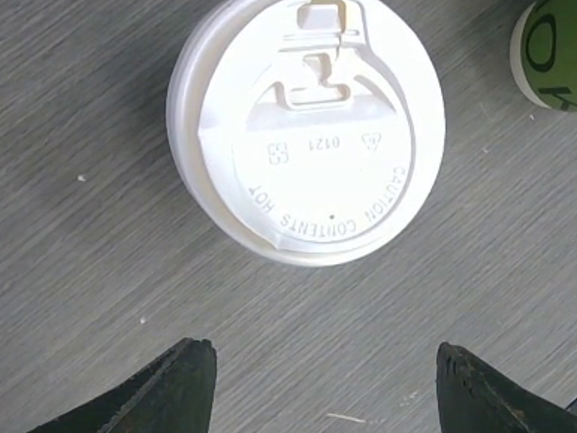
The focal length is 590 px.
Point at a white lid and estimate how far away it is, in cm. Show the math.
Pixel: (307, 108)
Endpoints: (206, 19), (408, 220)
Apparent span = √((408 - 206)² + (220 - 19)²) = 285 px
Real span ≈ 8.8 cm
Depth = focal length × real span / apparent span = 590 × 8.8 / 285 = 18.2 cm
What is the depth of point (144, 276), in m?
0.285
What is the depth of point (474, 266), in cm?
34.0
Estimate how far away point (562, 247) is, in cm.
35.6
